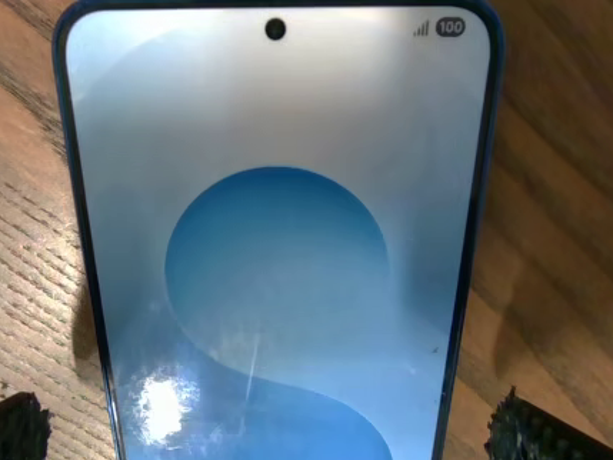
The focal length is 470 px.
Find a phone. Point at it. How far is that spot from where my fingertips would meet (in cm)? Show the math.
Where the fingertips would meet: pixel (267, 422), depth ~ 9.5 cm
Phone: pixel (276, 123), depth ~ 8.1 cm
Ahead = object depth - fingertip depth = 8.1 - 9.5 = -1.4 cm
Right of the fingertips ~ 0.2 cm
Down from the fingertips ~ -5.7 cm
Straight-line distance = sqrt(ahead**2 + right**2 + down**2) = sqrt((-1.4)**2 + 0.2**2 + (-5.7)**2) = 5.9 cm
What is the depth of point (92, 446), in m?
0.116
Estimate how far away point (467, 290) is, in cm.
9.5
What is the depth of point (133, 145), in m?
0.083
